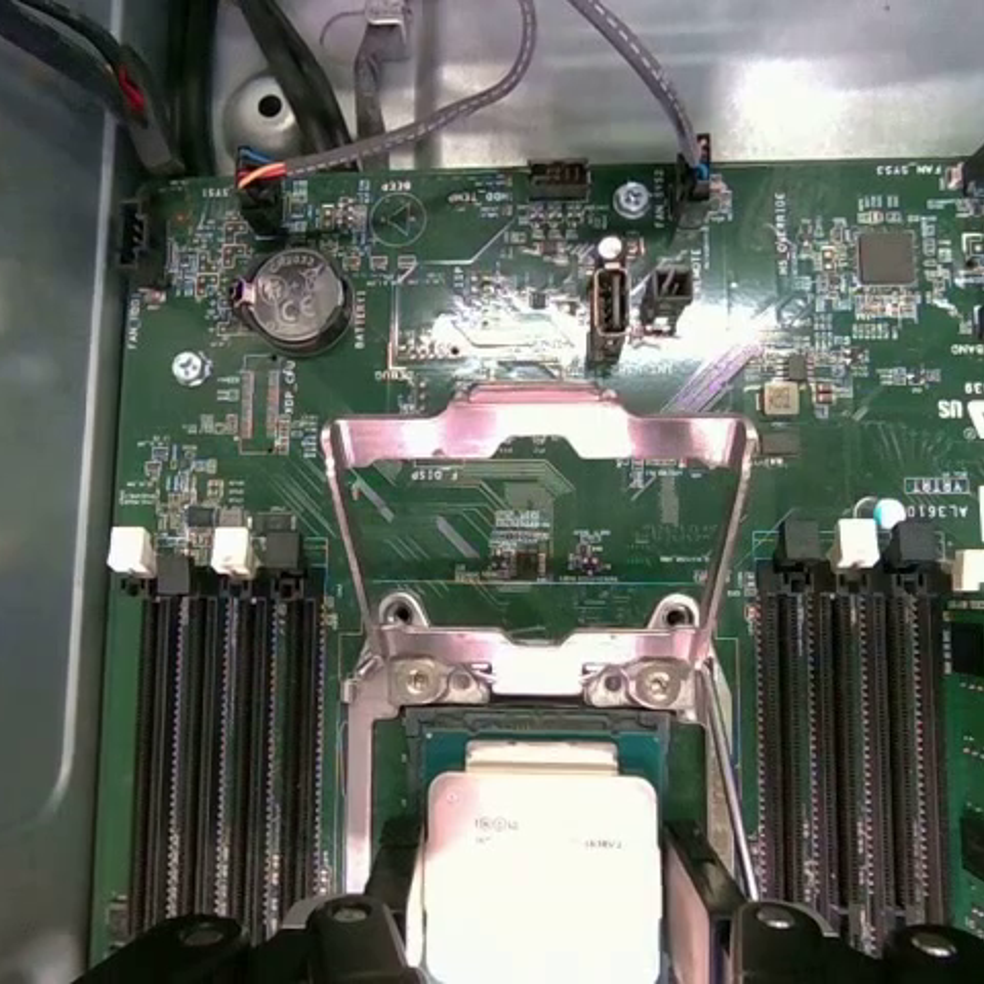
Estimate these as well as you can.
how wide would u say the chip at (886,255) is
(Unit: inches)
0.5 inches
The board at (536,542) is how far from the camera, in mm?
166 millimeters
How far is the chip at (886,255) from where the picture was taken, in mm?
167 millimeters
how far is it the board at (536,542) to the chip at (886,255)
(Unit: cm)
9.4 centimeters
